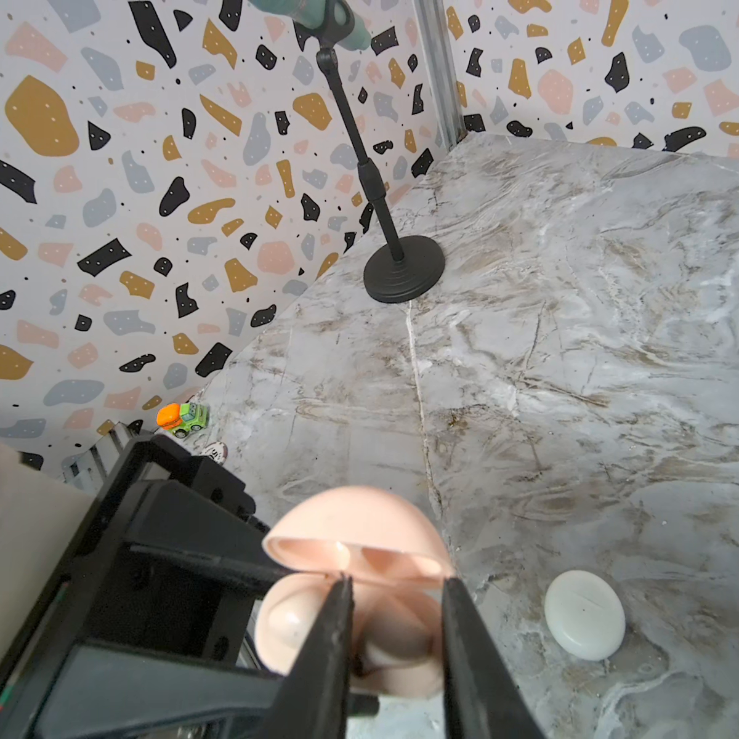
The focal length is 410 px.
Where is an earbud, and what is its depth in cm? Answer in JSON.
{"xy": [394, 630], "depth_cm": 9.4}
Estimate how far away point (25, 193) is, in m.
0.44
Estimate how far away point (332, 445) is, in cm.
44.4
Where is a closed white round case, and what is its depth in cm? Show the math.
Position in the image: (586, 614)
Endpoints: (553, 636), (616, 594)
Apparent size = sqrt((616 - 553)^2 + (636 - 594)^2) = 76 px
Physical size: about 5.0 cm
Depth = focal length * physical size / apparent size = 410 * 5.0 / 76 = 27.0 cm
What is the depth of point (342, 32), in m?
0.40
